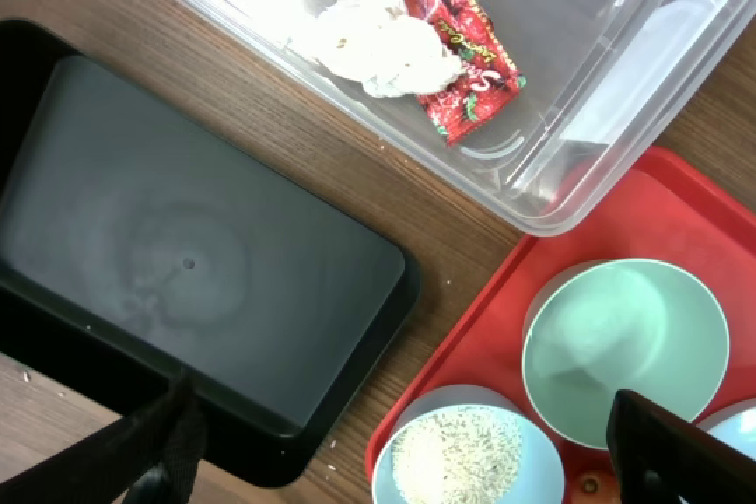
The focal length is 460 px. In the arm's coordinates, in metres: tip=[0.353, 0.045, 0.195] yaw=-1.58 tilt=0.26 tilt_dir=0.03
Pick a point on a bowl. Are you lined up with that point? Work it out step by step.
Bowl: at (626, 326)
Going straight down, the gripper lands at: (407, 244)
Error right in the picture ≈ 0.148 m
Error up in the picture ≈ -0.054 m
Picture right, in the arm's axes = (cos(yaw), sin(yaw)) = (cos(-1.58), sin(-1.58)) = (-0.009, -1.000)
Picture up, in the arm's axes = (-sin(yaw), cos(yaw)) = (1.000, -0.009)
Move = error right × picture right + error up × picture up = 0.148 × (-0.009, -1.000) + (-0.054) × (1.000, -0.009) = (-0.055, -0.148) m
Goal = tip + move = (0.353, 0.045) + (-0.055, -0.148) = (0.298, -0.103) m
Distance to move = √((-0.055)² + (-0.148)²) = 0.158 m
Lined up (within 0.02 m)? 0.158 ≥ 0.02, so no
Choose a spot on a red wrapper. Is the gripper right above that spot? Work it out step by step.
Red wrapper: at (462, 107)
Going straight down, the gripper lands at: (407, 244)
Error right in the picture ≈ 0.030 m
Error up in the picture ≈ 0.085 m
Picture right, in the arm's axes = (cos(yaw), sin(yaw)) = (cos(-1.58), sin(-1.58)) = (-0.009, -1.000)
Picture up, in the arm's axes = (-sin(yaw), cos(yaw)) = (1.000, -0.009)
Move = error right × picture right + error up × picture up = 0.030 × (-0.009, -1.000) + 0.085 × (1.000, -0.009) = (0.085, -0.031) m
Goal = tip + move = (0.353, 0.045) + (0.085, -0.031) = (0.438, 0.014) m
Distance to move = √(0.085² + (-0.031)²) = 0.090 m
Lined up (within 0.02 m)? 0.090 ≥ 0.02, so no
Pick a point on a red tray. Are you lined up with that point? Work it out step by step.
Red tray: at (667, 217)
Going straight down, the gripper lands at: (407, 244)
Error right in the picture ≈ 0.167 m
Error up in the picture ≈ 0.022 m
Picture right, in the arm's axes = (cos(yaw), sin(yaw)) = (cos(-1.58), sin(-1.58)) = (-0.009, -1.000)
Picture up, in the arm's axes = (-sin(yaw), cos(yaw)) = (1.000, -0.009)
Move = error right × picture right + error up × picture up = 0.167 × (-0.009, -1.000) + 0.022 × (1.000, -0.009) = (0.020, -0.167) m
Goal = tip + move = (0.353, 0.045) + (0.020, -0.167) = (0.373, -0.122) m
Distance to move = √(0.020² + (-0.167)²) = 0.168 m
Lined up (within 0.02 m)? 0.168 ≥ 0.02, so no
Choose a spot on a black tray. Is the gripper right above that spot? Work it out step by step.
Black tray: at (107, 193)
Going straight down, the gripper lands at: (407, 244)
Error right in the picture ≈ -0.194 m
Error up in the picture ≈ 0.031 m
Picture right, in the arm's axes = (cos(yaw), sin(yaw)) = (cos(-1.58), sin(-1.58)) = (-0.009, -1.000)
Picture up, in the arm's axes = (-sin(yaw), cos(yaw)) = (1.000, -0.009)
Move = error right × picture right + error up × picture up = -0.194 × (-0.009, -1.000) + 0.031 × (1.000, -0.009) = (0.033, 0.194) m
Goal = tip + move = (0.353, 0.045) + (0.033, 0.194) = (0.386, 0.239) m
Distance to move = √(0.033² + 0.194²) = 0.197 m
Lined up (within 0.02 m)? 0.197 ≥ 0.02, so no
